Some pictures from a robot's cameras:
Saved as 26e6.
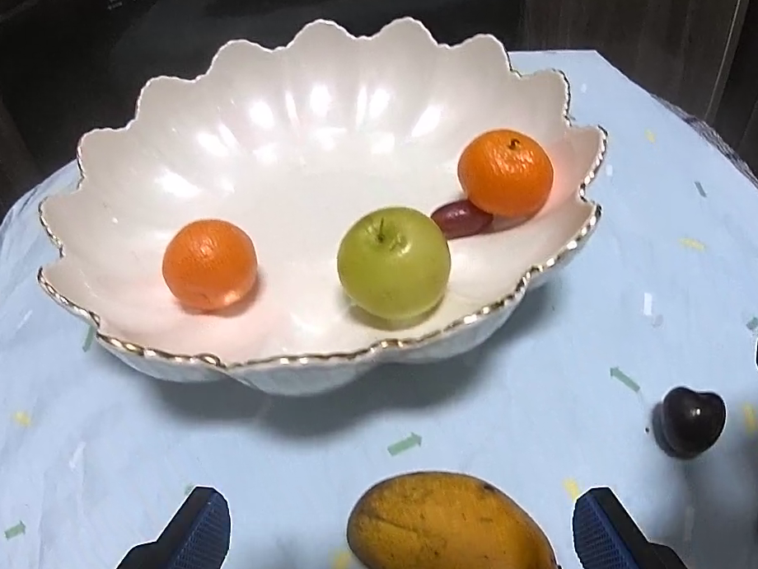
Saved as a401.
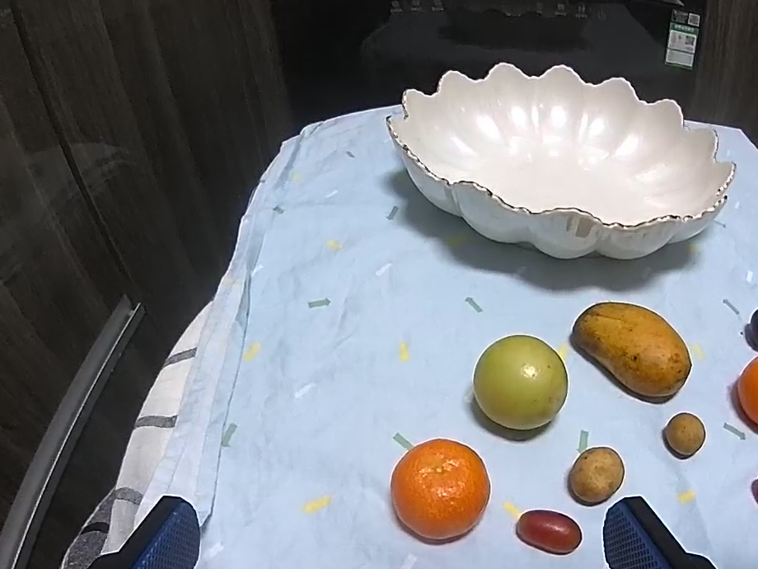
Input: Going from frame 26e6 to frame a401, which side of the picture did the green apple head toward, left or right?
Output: right
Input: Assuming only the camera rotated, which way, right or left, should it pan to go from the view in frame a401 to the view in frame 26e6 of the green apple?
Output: right
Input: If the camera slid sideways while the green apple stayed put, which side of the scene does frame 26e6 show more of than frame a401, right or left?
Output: right
